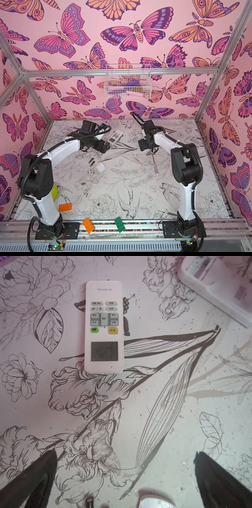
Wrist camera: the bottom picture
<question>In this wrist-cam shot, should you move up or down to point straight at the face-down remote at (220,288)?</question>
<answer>Up.</answer>
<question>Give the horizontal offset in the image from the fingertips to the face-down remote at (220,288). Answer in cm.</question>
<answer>Right by 15.1 cm.</answer>
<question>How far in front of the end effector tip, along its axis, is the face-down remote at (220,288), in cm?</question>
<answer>18.8 cm.</answer>
